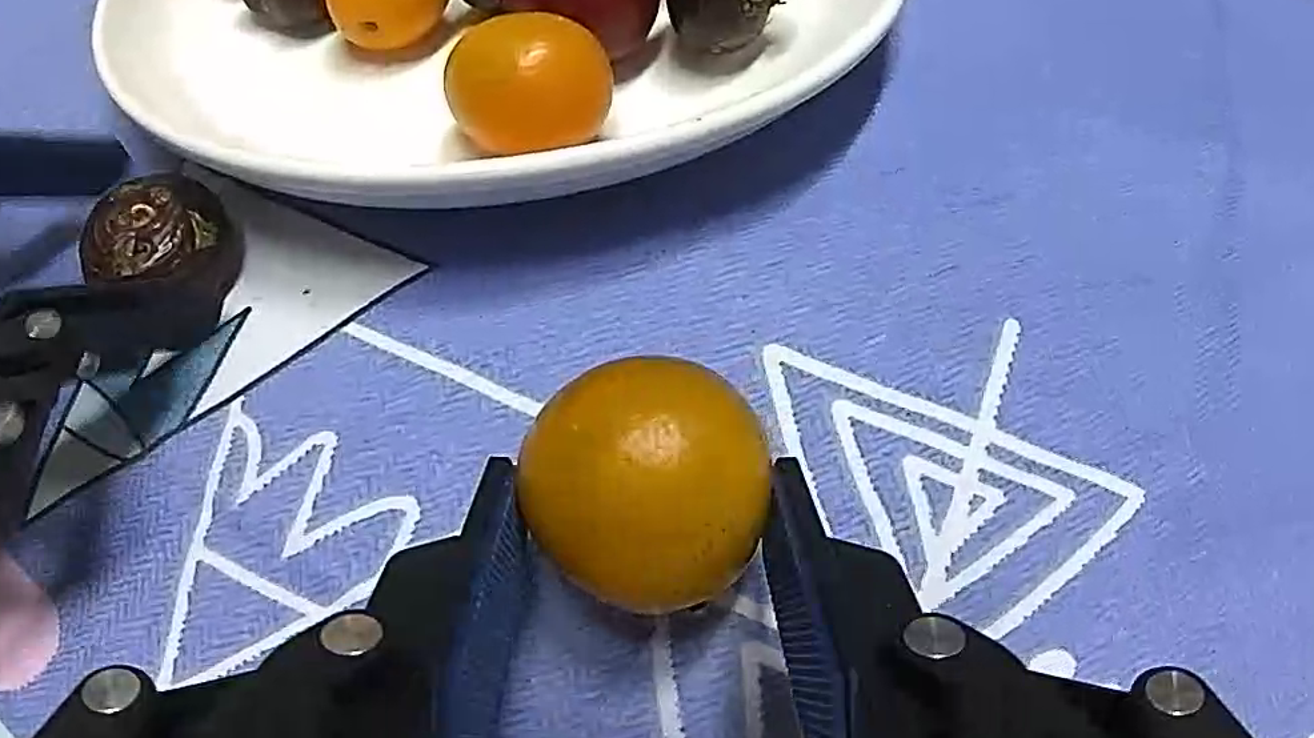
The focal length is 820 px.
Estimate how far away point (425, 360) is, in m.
0.166
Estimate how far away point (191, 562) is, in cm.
13.5
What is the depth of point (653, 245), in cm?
18.5
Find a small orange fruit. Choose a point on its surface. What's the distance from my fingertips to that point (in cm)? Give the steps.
Where the fingertips would meet: pixel (653, 500), depth ≈ 12.9 cm
Small orange fruit: pixel (645, 484), depth ≈ 10.2 cm
Ahead = object depth - fingertip depth = 10.2 - 12.9 = -2.7 cm
Right of the fingertips ≈ -0.1 cm
Down from the fingertips ≈ -1.0 cm
Straight-line distance = sqrt(ahead^2 + right^2 + down^2) = sqrt((-2.7)^2 + (-0.1)^2 + (-1.0)^2) = 2.9 cm
